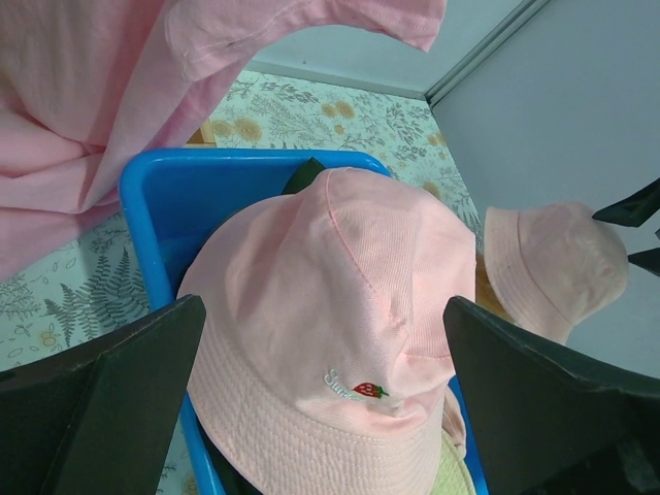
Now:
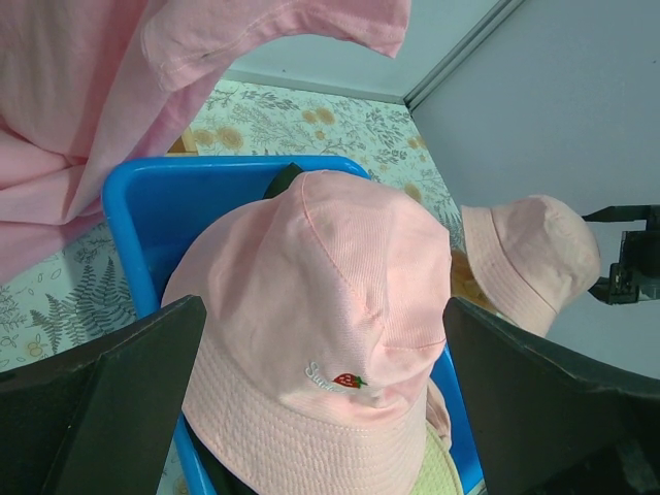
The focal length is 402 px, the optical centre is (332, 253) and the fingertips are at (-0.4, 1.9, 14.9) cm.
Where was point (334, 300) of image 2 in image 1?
[358, 306]
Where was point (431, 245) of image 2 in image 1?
[457, 250]
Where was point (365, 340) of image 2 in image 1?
[389, 348]
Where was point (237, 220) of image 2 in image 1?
[257, 216]
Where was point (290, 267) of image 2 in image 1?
[312, 269]
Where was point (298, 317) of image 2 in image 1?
[319, 321]
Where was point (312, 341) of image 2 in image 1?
[333, 348]
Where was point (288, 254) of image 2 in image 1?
[310, 254]
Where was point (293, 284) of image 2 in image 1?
[315, 286]
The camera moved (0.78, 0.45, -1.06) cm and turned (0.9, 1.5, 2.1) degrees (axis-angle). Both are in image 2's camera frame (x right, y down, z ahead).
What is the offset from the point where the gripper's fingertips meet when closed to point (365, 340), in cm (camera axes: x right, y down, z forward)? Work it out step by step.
In image 1: (389, 348)
Lens distortion: small
With the camera's turn undone = (389, 348) rotated by (-0.9, -1.5, -2.1) degrees = (382, 352)
Parallax in x = 382 − 365 = 17 px
Pixels from centre = 382 − 332 = 50 px
Depth = (focal length × move right − pixels from centre × move ahead) ÷ parallax = (402 × 0.78 − 50 × (-1.06)) ÷ 17 = (313.56 − (-53)) ÷ 17 = 366.56 ÷ 17 = 21.6 cm
Right of the camera = (x − centre x) × depth ÷ focal length = (365 − 332) × 21.6 ÷ 402 = 1.8 cm
Down from the camera = (y − centre y) × depth ÷ focal length = (340 − 253) × 21.6 ÷ 402 = 4.7 cm
From the fingertips = (right, down, depth) − fingertips = (1.8, 4.7, 21.6) − (-0.4, 1.9, 14.9) = (2.2, 2.8, 6.7) cm
Between the fingers? no
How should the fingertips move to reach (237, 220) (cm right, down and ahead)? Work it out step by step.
In image 1: (257, 216)
Lens distortion: small
With the camera's turn undone = (257, 216) rotated by (-0.9, -1.5, -2.1) degrees = (245, 225)
Parallax in x = 245 − 237 = 8 px, too small to triangulate
Depth ≈ 28.1 cm
Right of the camera = (x − centre x) × depth ÷ focal length = (237 − 332) × 28.1 ÷ 402 = -6.6 cm
Down from the camera = (y − centre y) × depth ÷ focal length = (220 − 253) × 28.1 ÷ 402 = -2.3 cm
From the fingertips = (right, down, depth) − fingertips = (-6.6, -2.3, 28.1) − (-0.4, 1.9, 14.9) = (-6.2, -4.2, 13.2) cm
Between the fingers? no
